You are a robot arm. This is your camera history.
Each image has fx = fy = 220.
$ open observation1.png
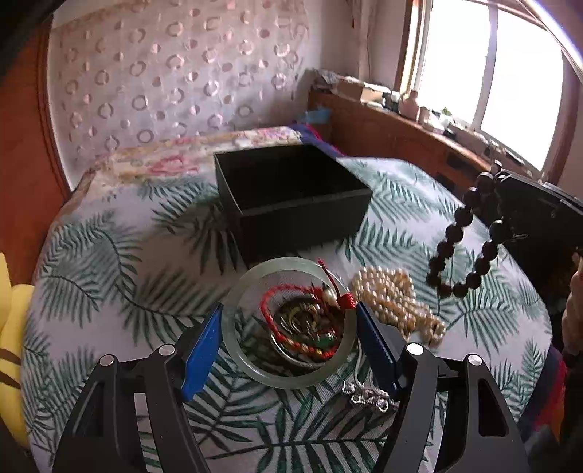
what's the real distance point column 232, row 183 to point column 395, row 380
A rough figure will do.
I get 0.25 meters.
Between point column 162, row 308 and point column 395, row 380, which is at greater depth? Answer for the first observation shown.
Point column 162, row 308 is further.
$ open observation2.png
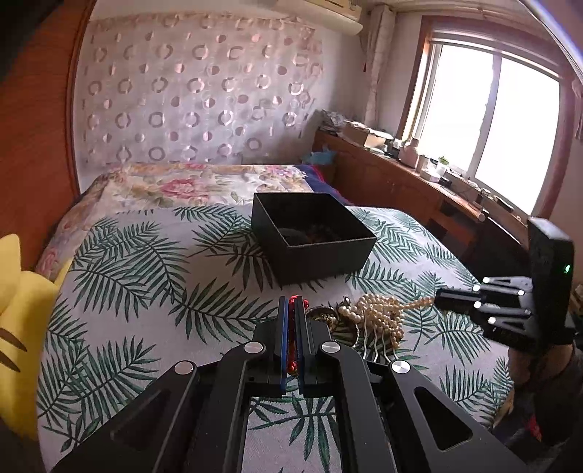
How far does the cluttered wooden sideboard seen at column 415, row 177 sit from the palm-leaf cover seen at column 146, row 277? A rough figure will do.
1.54 meters or so.
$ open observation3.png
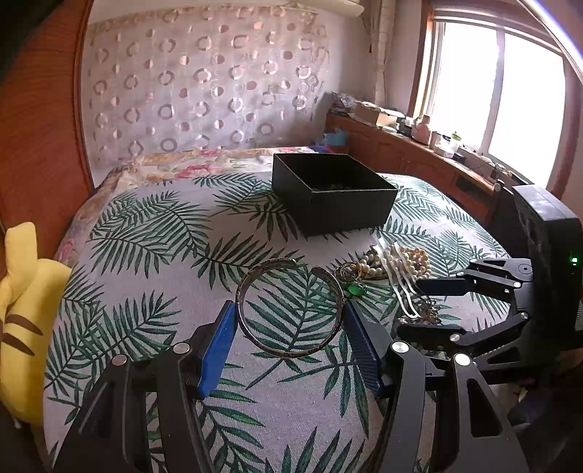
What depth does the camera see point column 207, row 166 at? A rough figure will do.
Roughly 1.12 meters from the viewpoint.
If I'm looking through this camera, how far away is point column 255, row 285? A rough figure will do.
Roughly 0.19 meters from the viewpoint.
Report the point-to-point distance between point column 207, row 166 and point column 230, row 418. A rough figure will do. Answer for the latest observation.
approx 1.23 meters
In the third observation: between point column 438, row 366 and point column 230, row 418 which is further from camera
The more distant is point column 230, row 418.
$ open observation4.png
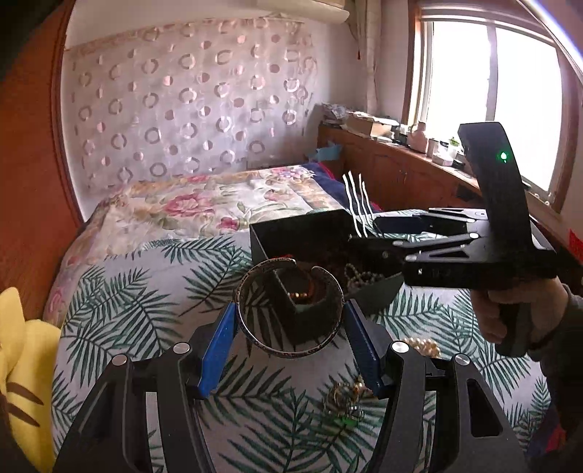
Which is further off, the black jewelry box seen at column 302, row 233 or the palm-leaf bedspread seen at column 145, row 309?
Farther: the black jewelry box
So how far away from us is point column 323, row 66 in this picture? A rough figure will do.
I'd estimate 1.65 meters.
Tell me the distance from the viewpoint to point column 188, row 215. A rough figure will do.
Looks like 0.90 meters.
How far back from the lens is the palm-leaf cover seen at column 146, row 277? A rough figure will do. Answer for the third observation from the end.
Estimated at 0.22 meters.
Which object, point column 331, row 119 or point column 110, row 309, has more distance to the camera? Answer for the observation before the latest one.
Looks like point column 331, row 119.
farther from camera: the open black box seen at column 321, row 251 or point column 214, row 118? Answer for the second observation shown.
Point column 214, row 118 is the farther one.
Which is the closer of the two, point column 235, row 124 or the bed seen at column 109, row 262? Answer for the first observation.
The bed seen at column 109, row 262 is the nearer one.
